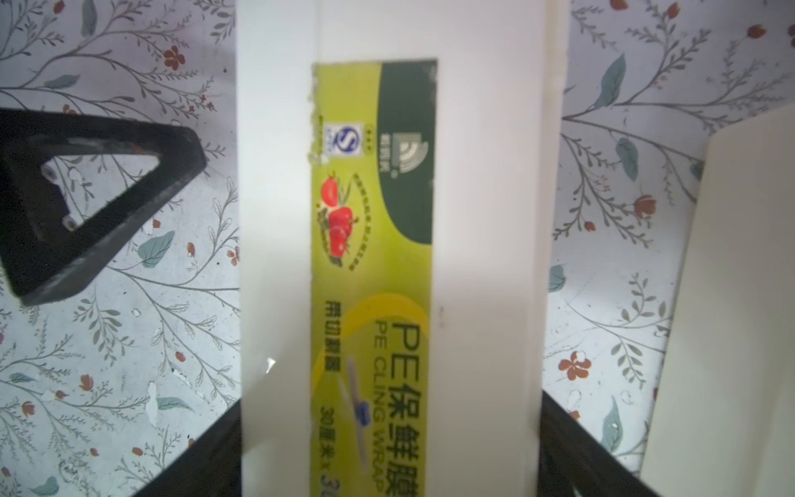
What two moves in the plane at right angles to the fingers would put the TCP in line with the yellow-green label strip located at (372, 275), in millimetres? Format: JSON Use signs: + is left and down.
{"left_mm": 5, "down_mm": -53}

